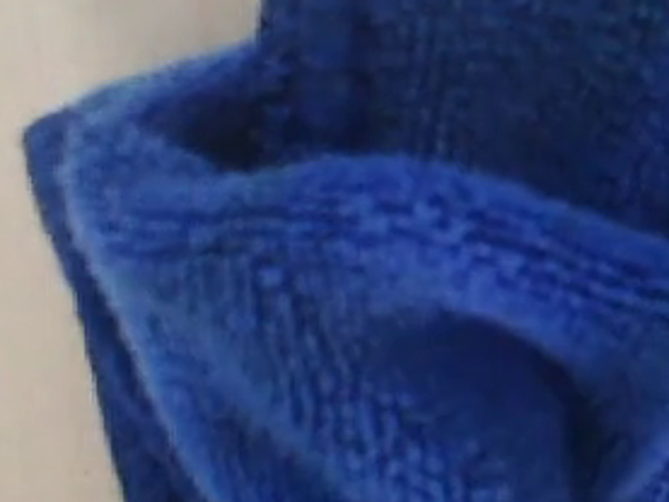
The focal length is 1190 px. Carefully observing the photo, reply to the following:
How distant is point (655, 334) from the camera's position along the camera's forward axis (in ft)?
0.298

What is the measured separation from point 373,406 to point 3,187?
0.186 ft

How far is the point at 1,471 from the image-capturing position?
13.5 centimetres

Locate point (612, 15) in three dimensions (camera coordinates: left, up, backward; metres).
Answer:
(-0.023, 0.020, -0.099)

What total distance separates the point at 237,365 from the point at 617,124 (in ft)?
0.128

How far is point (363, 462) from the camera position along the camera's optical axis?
0.087 metres

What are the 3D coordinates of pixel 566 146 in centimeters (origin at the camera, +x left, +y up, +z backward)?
(-2.0, 0.9, -10.2)

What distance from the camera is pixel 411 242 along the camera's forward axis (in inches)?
3.35

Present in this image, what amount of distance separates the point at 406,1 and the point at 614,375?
0.036 meters

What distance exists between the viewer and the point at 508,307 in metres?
0.088

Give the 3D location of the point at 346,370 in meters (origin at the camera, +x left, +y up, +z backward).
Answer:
(-0.001, -0.009, -0.087)

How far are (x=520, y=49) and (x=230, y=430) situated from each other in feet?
0.131

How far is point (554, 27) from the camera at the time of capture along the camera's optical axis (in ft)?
0.329

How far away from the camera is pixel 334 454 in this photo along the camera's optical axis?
0.286 feet

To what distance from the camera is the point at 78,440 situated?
0.133 m

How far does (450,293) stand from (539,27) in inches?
1.08

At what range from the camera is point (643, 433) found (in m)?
0.095

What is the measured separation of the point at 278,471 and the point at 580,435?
24 mm
